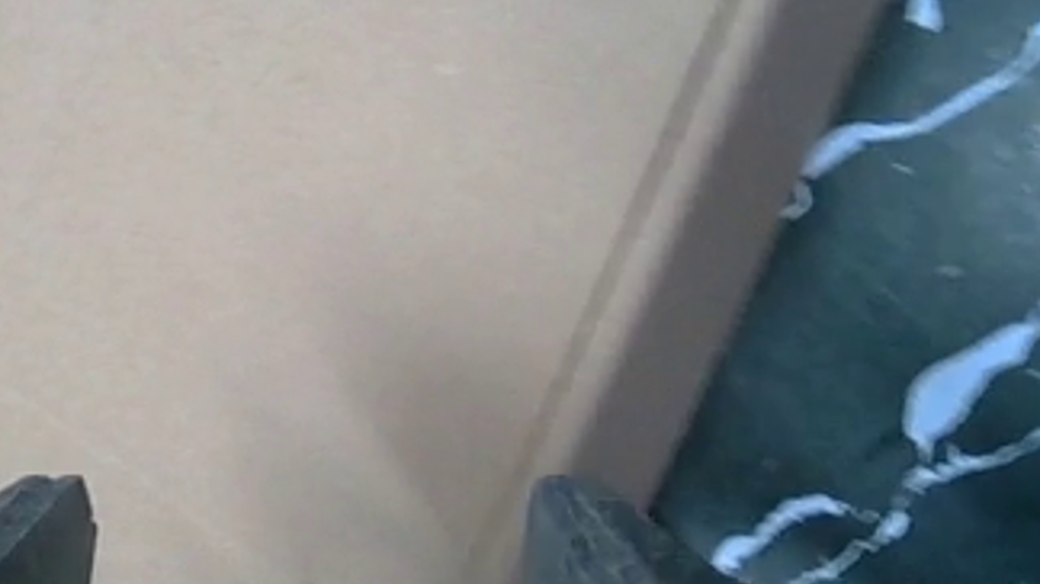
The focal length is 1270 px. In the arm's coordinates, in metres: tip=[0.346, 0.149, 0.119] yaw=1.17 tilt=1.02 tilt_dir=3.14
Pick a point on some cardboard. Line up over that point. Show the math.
Cardboard: pixel (232, 49)
Where the gripper would land: (460, 478)
Gap right in the picture ≈ -0.038 m
Gap up in the picture ≈ 0.067 m
Picture right, in the arm's axes = (cos(yaw), sin(yaw)) = (cos(1.17), sin(1.17)) = (0.390, 0.921)
Picture up, in the arm's axes = (-sin(yaw), cos(yaw)) = (-0.921, 0.390)
Move = gap right * picture right + gap up * picture up = -0.038 * (0.390, 0.921) + 0.067 * (-0.921, 0.390) = (-0.077, -0.009) m
Goal = tip + move = (0.346, 0.149) + (-0.077, -0.009) = (0.269, 0.140) m
Length of the move = sqrt((-0.077)^2 + (-0.009)^2) = 0.078 m
Lined up before moving (within 0.02 m)? 0.078 >= 0.02, so no
